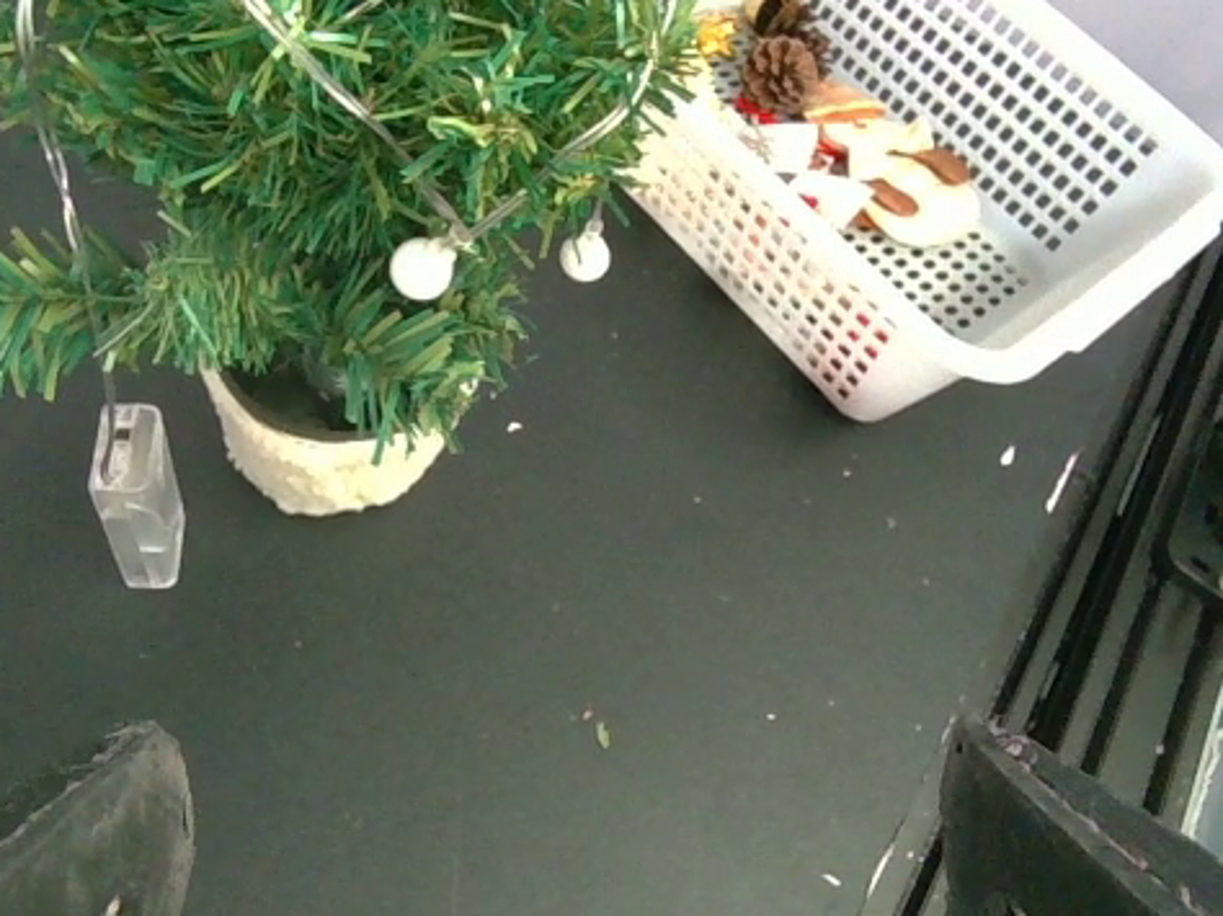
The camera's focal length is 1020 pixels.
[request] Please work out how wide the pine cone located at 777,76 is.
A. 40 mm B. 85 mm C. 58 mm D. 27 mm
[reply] A
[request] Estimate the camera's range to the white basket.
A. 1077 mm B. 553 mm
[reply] B
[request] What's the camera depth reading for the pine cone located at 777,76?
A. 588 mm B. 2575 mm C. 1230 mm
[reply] A
